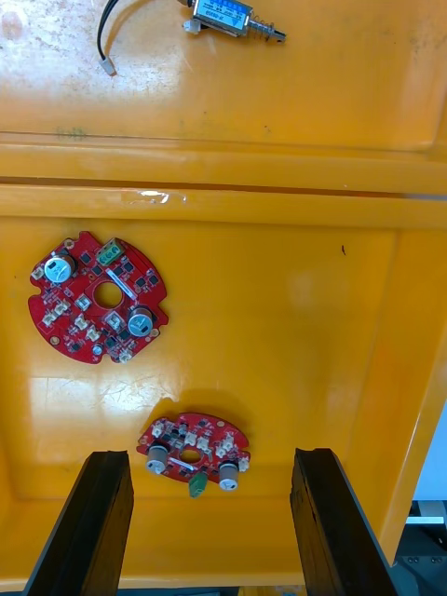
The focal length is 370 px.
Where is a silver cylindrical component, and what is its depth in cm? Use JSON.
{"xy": [228, 475], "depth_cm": 30.3}
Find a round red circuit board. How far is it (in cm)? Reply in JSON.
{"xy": [72, 318], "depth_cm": 25.2}
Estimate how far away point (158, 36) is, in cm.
20.5
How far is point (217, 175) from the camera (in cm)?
17.3
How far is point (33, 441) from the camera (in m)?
0.307
